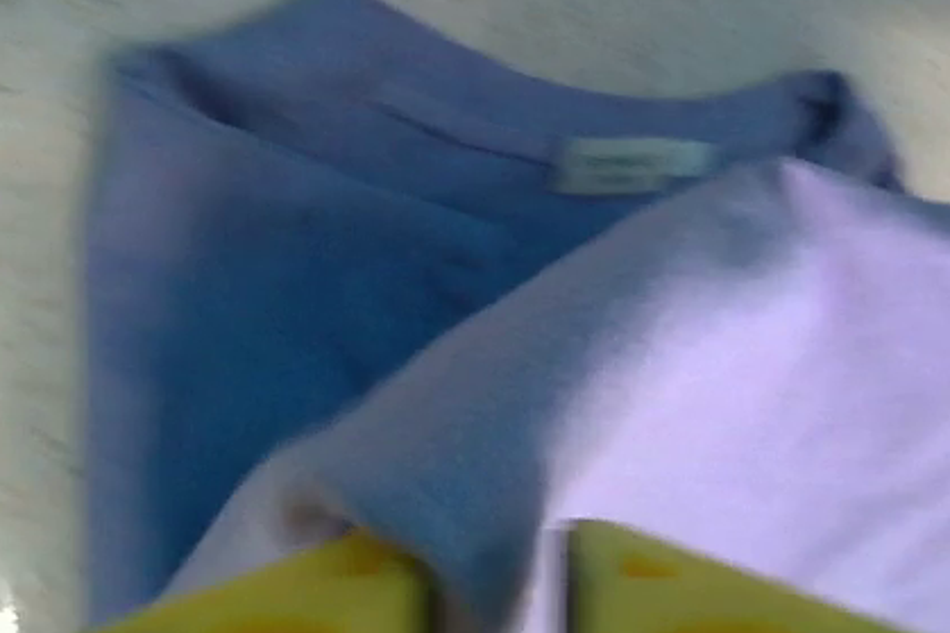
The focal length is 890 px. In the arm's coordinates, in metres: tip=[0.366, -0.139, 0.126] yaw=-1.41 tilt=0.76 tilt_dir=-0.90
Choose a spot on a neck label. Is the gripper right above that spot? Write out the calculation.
Neck label: at (629, 166)
Where the gripper would land: (159, 356)
Error right in the image ≈ 0.126 m
Error up in the image ≈ 0.034 m
Image right, in the arm's axes = (cos(yaw), sin(yaw)) = (cos(-1.41), sin(-1.41)) = (0.160, -0.987)
Image up, in the arm's axes = (-sin(yaw), cos(yaw)) = (0.987, 0.160)
Move = error right * image right + error up * image up = 0.126 * (0.160, -0.987) + 0.034 * (0.987, 0.160) = (0.054, -0.119) m
Target = tip + move = (0.366, -0.139) + (0.054, -0.119) = (0.420, -0.258) m
Length of the move = sqrt(0.054^2 + (-0.119)^2) = 0.131 m
Lined up (within 0.02 m)? 0.131 >= 0.02, so no
